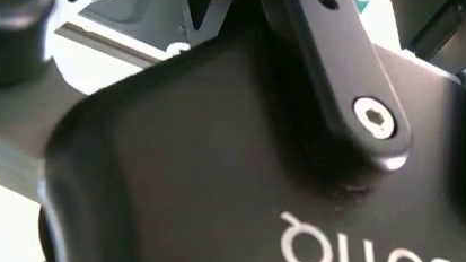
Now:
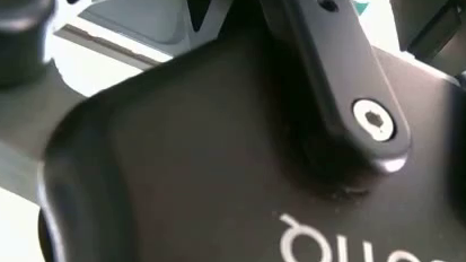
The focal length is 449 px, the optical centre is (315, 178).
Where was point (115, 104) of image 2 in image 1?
on the gripper
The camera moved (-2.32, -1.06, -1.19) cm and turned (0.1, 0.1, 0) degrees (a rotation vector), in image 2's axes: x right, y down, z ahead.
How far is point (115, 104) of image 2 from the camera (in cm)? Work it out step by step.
Same point in image 1: it moves with the camera, so can't triangulate
Estimated depth ≈ 7.0 cm
